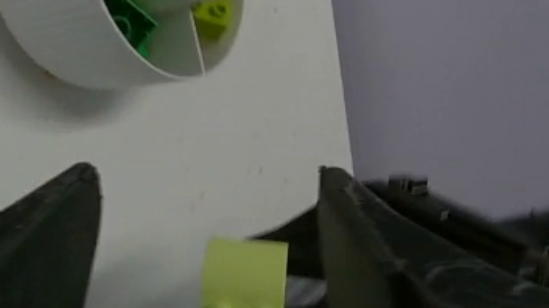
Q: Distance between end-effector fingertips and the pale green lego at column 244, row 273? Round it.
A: 4 inches
